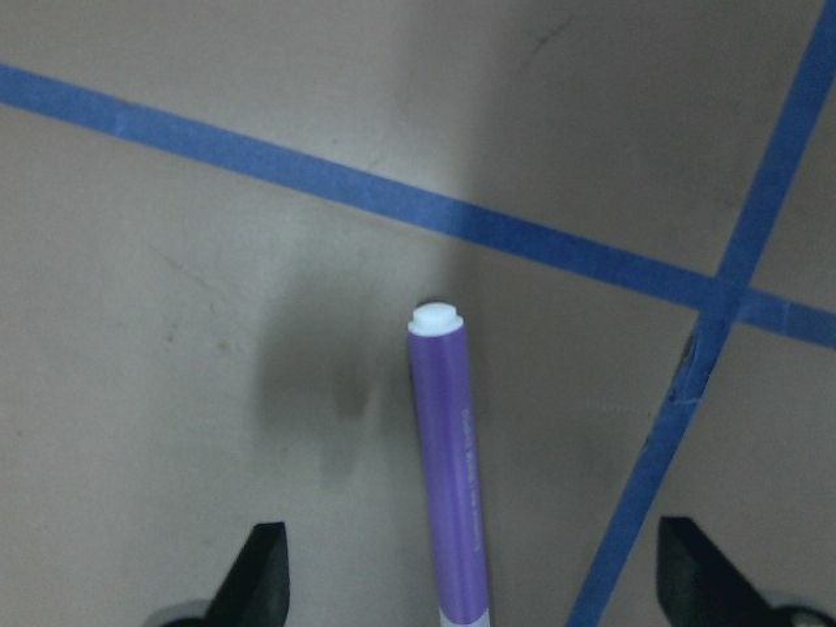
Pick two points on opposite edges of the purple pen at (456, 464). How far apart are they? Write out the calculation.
Real size ≈ 1.5 cm
Endpoints: (425, 468), (475, 463)
Size in the image = √((475 - 425)² + (468 - 463)²) = 50 px
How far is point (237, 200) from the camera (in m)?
0.165
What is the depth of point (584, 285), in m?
0.171
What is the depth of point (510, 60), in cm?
15.6
